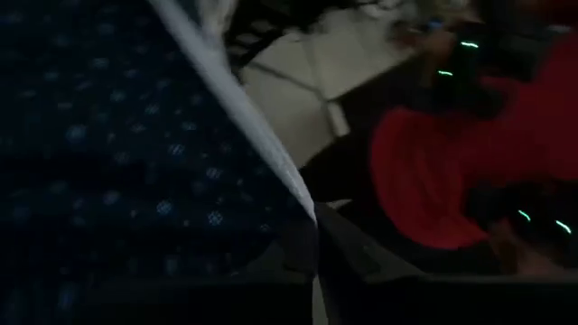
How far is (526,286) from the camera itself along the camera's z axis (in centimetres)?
3.5

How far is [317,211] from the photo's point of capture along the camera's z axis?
9.5 centimetres

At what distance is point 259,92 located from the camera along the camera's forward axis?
71.28 inches

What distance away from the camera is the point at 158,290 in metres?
0.035

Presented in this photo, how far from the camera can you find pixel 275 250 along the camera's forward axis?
0.223 feet

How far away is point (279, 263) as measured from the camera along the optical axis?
0.062 meters

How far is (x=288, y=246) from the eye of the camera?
7.0 centimetres

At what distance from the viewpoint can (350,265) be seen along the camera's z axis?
0.062m

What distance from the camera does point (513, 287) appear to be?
0.035 meters
